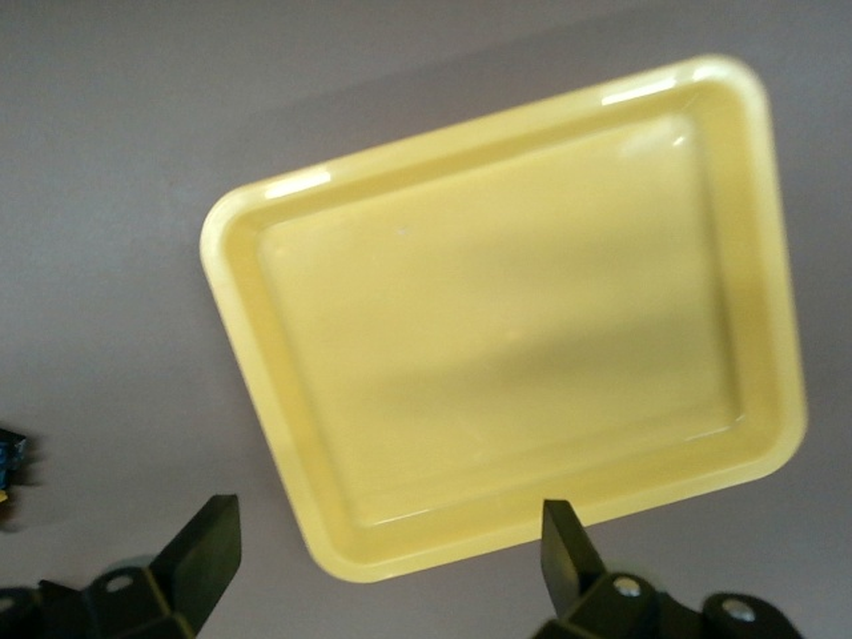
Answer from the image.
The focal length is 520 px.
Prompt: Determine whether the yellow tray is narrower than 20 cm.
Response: no

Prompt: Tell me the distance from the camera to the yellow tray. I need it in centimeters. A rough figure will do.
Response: 34

